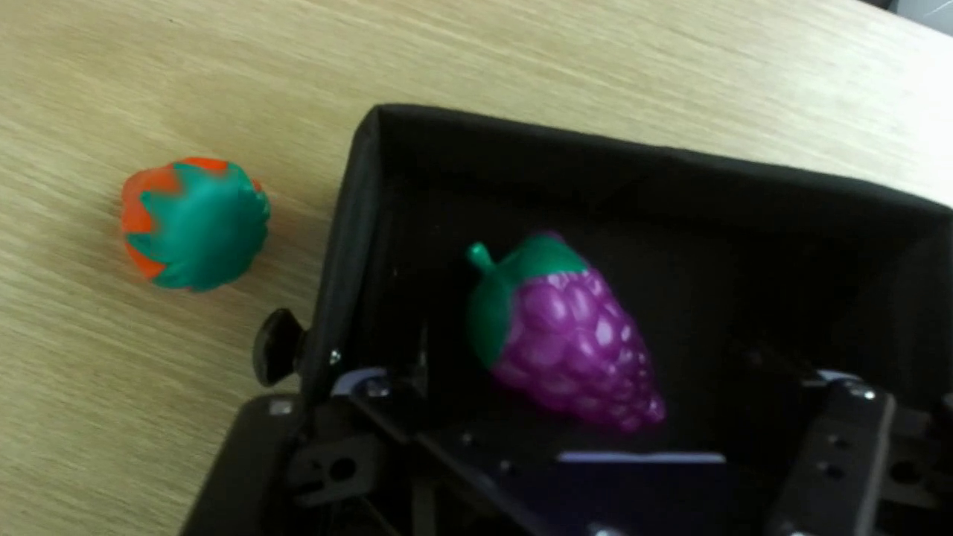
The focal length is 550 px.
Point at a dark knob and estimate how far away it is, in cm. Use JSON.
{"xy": [279, 339], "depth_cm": 16.5}
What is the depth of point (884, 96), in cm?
21.9
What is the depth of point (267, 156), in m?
0.203
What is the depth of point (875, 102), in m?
0.219
